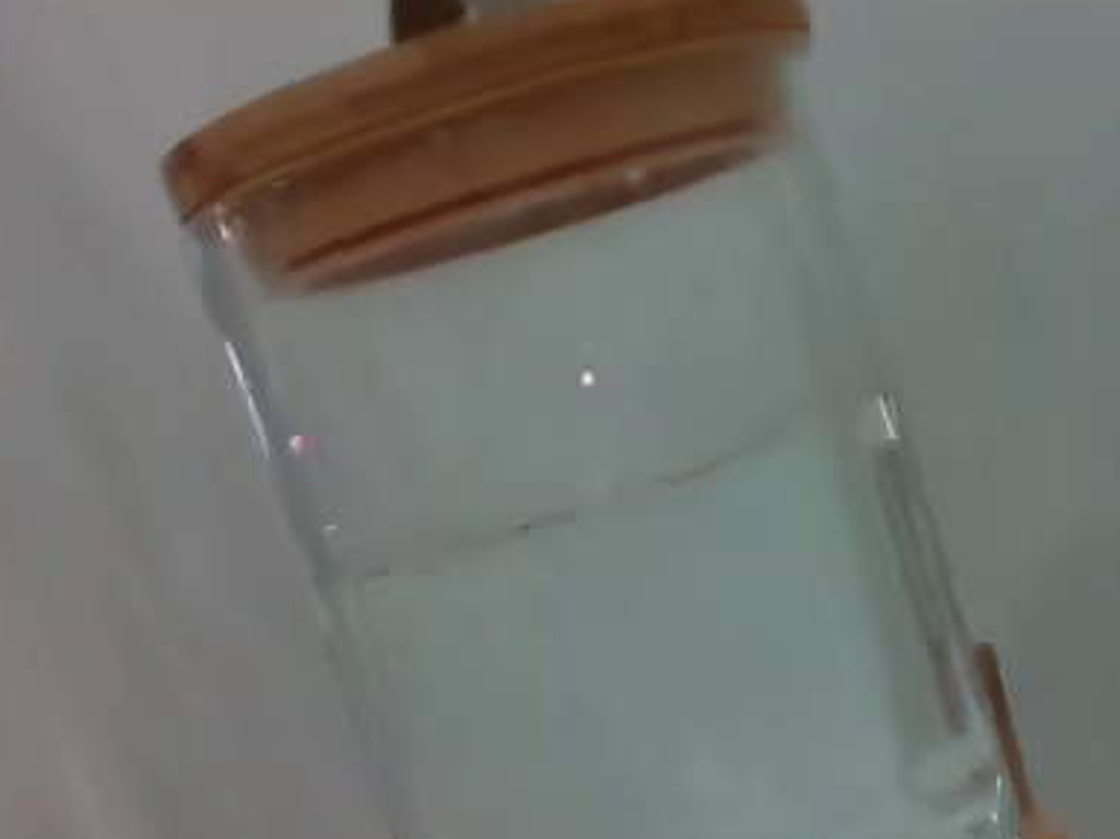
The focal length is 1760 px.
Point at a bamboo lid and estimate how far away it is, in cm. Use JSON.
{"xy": [513, 121], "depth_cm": 37.2}
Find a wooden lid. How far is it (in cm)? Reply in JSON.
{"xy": [475, 68], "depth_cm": 36.7}
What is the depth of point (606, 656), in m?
0.39
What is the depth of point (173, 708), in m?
1.14
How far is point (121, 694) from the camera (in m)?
1.19
